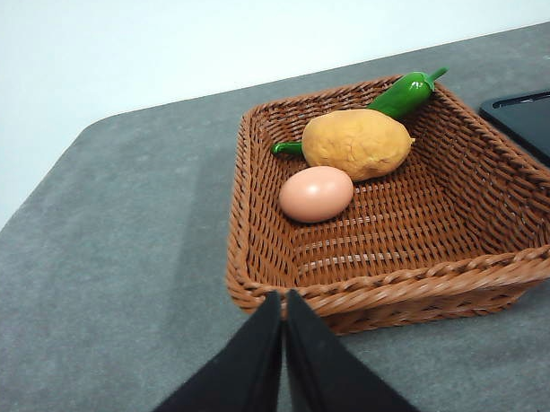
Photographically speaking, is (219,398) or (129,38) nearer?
(219,398)

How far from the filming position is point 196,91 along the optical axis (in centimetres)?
70.2

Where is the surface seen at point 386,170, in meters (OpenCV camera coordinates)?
(0.094, -0.030, 0.342)

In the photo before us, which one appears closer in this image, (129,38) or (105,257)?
(105,257)

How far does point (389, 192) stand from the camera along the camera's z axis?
34.6cm

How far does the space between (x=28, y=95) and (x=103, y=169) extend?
10.63 inches

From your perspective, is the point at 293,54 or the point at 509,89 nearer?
the point at 509,89

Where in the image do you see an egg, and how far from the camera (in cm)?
[317,194], 30.7 cm

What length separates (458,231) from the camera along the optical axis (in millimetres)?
292

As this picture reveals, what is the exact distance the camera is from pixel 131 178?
487 millimetres

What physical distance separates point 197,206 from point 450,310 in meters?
0.26

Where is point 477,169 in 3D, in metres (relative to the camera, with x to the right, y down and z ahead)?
(0.146, -0.027, 0.291)

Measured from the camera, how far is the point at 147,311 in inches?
11.72

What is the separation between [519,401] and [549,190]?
113 mm

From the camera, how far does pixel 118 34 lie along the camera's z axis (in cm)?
64.3

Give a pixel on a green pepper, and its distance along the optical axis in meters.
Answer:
[403, 94], 0.375 meters

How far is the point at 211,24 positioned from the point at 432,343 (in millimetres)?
588

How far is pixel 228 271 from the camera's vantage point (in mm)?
226

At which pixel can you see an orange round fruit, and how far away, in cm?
(356, 143), 32.9 cm

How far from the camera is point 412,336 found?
23.9cm

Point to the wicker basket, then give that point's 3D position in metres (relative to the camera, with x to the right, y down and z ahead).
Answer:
(250, 196), at (-0.017, -0.007, 0.288)
